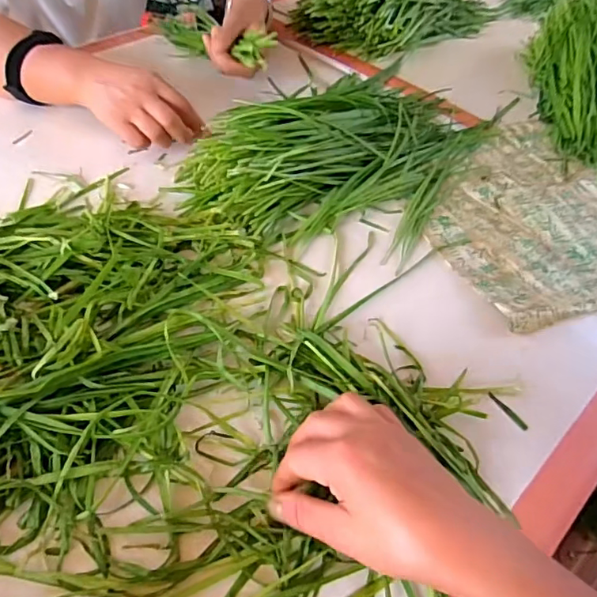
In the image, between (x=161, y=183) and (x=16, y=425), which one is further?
(x=161, y=183)

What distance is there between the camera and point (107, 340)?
0.376 metres

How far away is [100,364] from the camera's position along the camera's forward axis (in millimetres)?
360

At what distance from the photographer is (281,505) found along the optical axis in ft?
0.998

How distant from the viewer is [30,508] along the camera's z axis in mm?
297

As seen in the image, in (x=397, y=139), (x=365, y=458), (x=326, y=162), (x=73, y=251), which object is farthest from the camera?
(x=397, y=139)

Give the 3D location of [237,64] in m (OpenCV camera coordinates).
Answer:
(-0.074, -0.282, 0.612)

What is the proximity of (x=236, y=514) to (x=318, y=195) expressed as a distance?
0.326 meters

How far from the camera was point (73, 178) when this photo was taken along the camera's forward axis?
1.675 ft

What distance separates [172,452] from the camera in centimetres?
33.7

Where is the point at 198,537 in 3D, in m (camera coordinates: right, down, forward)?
(-0.063, 0.149, 0.310)

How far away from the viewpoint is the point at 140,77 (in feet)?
1.718

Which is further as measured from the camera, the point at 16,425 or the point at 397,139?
the point at 397,139

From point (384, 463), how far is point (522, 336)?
240mm

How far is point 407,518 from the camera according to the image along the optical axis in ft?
0.834

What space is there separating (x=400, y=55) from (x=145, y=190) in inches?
17.82

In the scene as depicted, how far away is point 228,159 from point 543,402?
13.31 inches

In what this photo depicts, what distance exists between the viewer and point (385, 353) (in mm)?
408

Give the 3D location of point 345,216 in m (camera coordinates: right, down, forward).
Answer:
(0.047, -0.083, 0.514)

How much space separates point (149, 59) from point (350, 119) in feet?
1.116

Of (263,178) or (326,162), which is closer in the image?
(263,178)

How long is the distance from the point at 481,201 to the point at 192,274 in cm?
31.8

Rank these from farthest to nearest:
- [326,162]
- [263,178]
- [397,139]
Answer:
1. [397,139]
2. [326,162]
3. [263,178]
